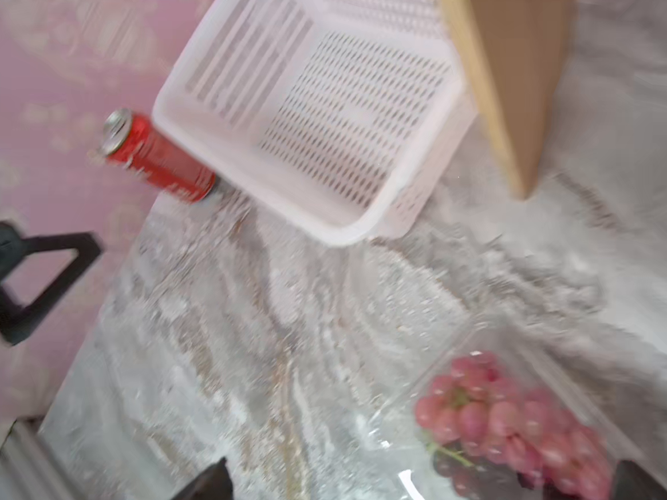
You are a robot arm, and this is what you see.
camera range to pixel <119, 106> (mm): 636
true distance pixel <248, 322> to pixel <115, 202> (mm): 338
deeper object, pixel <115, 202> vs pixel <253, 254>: pixel <115, 202>
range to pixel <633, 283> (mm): 248
